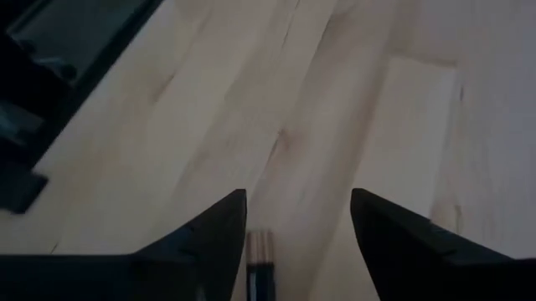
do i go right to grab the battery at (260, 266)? No.
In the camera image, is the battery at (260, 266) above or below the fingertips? Below.
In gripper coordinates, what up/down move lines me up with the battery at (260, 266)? Down by 4.1 cm.
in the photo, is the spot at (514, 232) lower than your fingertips Yes.
